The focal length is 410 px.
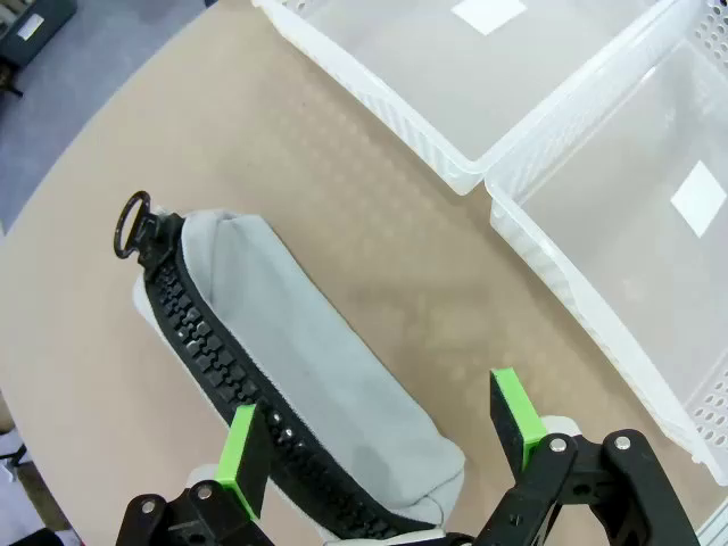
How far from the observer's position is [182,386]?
0.260 m

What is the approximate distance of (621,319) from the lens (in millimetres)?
223

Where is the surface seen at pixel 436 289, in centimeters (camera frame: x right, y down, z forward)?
(4.2, 0.6, 24.4)

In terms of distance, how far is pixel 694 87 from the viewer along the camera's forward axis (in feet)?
0.744

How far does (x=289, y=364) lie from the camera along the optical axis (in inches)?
8.76

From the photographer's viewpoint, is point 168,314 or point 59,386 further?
point 59,386

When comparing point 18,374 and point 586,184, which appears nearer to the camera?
point 586,184

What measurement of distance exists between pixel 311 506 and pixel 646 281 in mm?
233

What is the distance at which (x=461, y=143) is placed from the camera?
0.812ft

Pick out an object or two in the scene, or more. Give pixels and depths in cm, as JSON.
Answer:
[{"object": "grey pouch", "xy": [297, 342], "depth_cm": 23.2}]

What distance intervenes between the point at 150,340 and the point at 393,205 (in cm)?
19.4

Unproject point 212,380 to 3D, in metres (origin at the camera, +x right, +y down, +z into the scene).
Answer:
(-0.062, 0.041, 0.157)

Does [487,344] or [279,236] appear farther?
[279,236]

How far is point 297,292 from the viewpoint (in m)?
0.244

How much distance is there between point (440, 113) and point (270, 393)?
0.200 meters

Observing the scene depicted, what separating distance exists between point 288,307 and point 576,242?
0.588 ft

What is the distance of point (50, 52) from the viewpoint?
1.537 metres

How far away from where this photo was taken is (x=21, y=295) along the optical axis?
295mm
